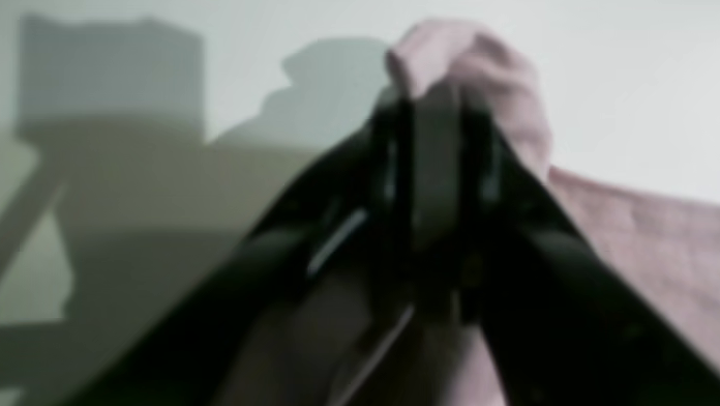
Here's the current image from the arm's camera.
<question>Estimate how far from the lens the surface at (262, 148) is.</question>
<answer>162 millimetres</answer>
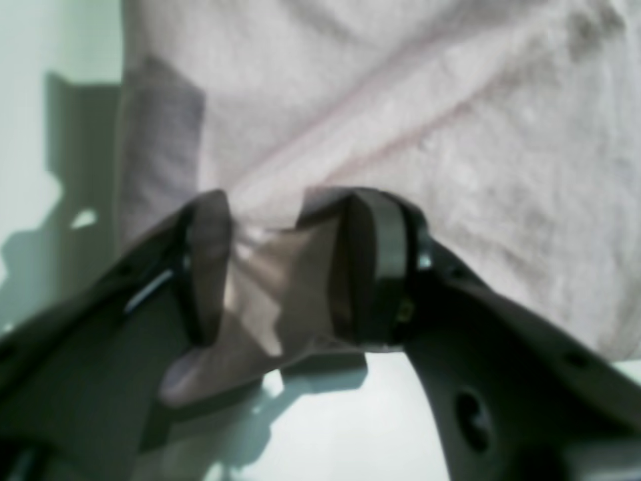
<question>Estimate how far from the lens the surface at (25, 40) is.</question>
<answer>101 millimetres</answer>
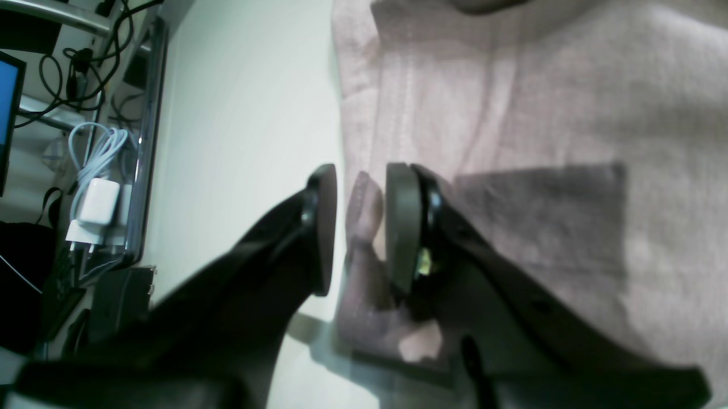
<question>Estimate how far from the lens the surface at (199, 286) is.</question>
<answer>65 millimetres</answer>
